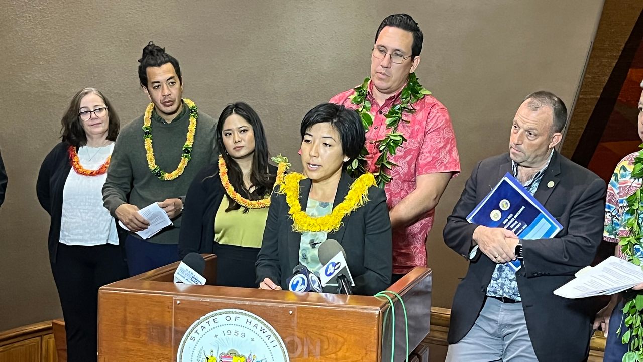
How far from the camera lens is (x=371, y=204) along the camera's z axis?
2246mm

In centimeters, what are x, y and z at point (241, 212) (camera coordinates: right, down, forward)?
(-33, 13, 296)

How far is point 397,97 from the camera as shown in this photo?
2.88 m

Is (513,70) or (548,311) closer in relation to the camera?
(548,311)

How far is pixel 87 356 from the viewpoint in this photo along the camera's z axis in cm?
379

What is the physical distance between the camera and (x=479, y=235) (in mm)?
2637

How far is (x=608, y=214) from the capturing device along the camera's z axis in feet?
8.86

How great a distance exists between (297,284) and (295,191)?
1.37 feet

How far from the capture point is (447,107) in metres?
4.90

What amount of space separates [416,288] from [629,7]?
9.70ft

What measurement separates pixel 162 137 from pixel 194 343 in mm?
1949

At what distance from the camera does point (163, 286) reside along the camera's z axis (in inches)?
72.7

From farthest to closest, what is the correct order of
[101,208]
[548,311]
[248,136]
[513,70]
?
[513,70] > [101,208] > [248,136] > [548,311]

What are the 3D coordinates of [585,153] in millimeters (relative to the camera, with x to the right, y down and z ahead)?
(1567, -161, 4258)

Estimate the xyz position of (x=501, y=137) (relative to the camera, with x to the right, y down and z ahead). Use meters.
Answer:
(1.21, -0.29, 4.84)

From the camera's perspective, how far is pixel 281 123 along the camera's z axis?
5184 millimetres

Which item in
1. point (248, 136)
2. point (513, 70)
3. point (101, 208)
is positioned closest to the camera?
point (248, 136)

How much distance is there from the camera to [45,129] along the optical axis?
477 centimetres

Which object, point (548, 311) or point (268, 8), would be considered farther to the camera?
point (268, 8)

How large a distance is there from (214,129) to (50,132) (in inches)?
70.3

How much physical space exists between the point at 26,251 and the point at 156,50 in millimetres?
1997

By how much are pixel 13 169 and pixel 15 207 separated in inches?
9.8
